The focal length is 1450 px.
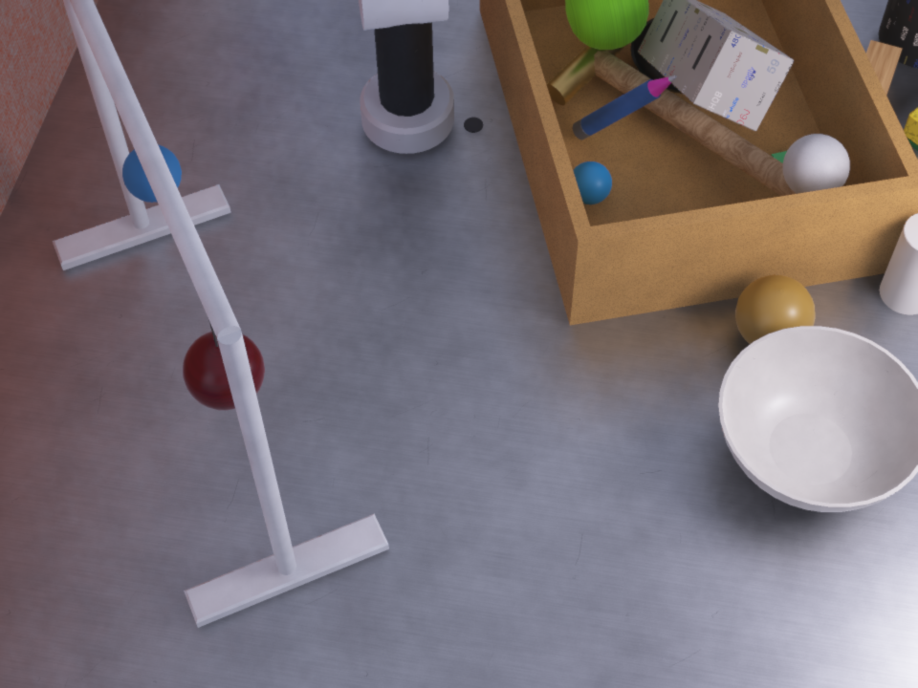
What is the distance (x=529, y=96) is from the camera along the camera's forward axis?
1284 millimetres

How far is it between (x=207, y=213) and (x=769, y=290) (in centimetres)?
51.1

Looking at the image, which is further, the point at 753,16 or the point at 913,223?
the point at 753,16

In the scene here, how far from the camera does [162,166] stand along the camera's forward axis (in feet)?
3.037

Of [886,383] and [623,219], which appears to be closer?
[886,383]

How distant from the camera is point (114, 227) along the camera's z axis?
4.330 ft

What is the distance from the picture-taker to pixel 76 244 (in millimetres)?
1310

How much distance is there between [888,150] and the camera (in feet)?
4.065

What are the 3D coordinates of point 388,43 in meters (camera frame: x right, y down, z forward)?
(-0.063, -0.267, 1.288)

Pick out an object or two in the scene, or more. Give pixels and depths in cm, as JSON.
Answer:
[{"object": "marker", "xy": [621, 107], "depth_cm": 132.7}, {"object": "ball", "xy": [593, 182], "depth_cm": 131.2}]

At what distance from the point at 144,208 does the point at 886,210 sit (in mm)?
649

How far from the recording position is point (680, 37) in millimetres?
1315

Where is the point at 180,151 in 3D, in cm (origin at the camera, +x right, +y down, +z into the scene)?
(-26.7, -18.4, 138.6)

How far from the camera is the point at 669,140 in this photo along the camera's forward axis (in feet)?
4.545

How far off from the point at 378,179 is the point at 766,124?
1.240ft

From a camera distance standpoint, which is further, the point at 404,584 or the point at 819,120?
the point at 819,120

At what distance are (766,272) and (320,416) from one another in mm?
406

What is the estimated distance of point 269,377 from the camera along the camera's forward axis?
1243 millimetres
